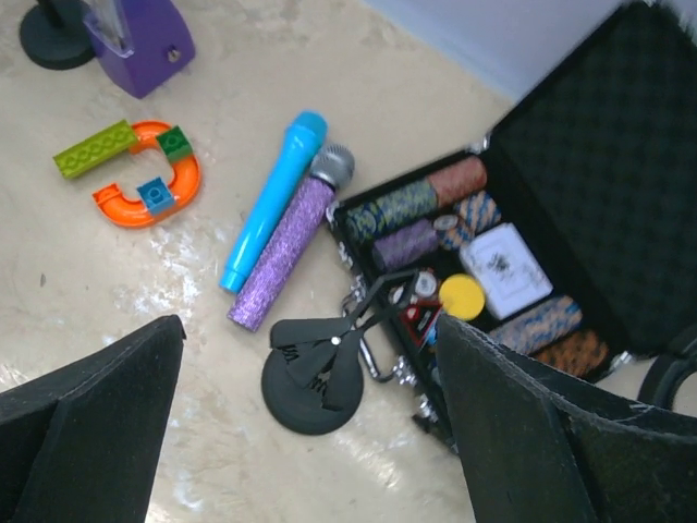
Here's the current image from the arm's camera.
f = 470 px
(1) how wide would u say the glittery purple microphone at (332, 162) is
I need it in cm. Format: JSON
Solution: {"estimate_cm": 3.9}
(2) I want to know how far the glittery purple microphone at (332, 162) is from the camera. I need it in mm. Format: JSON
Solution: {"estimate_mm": 542}
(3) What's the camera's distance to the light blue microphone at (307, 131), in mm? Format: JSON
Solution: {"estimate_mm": 551}
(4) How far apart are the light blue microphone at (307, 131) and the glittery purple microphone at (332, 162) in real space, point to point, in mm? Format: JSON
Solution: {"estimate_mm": 50}
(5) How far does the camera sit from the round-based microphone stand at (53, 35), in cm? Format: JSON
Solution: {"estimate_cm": 61.0}
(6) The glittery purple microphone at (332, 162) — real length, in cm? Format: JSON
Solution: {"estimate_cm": 23.3}
